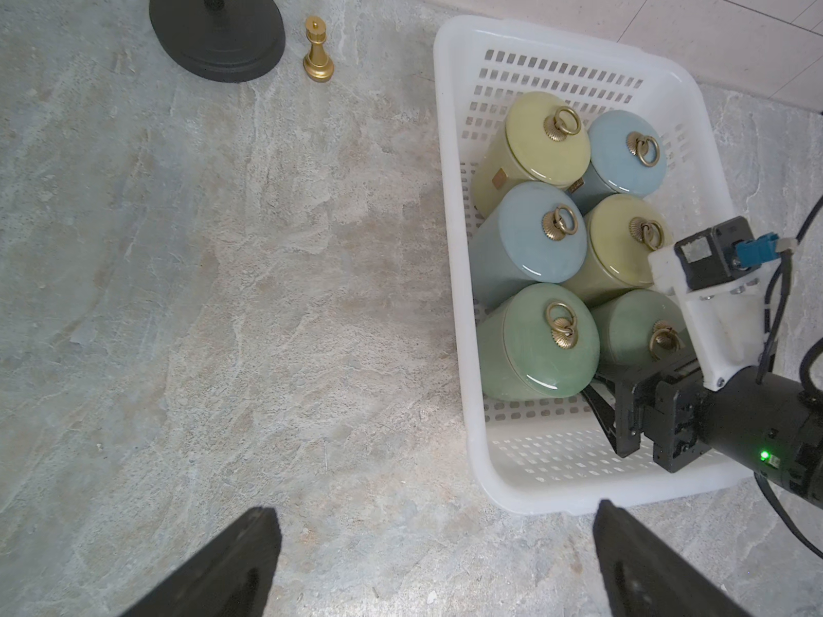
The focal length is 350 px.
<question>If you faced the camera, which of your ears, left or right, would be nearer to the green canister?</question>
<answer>left</answer>
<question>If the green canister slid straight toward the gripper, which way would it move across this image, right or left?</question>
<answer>left</answer>
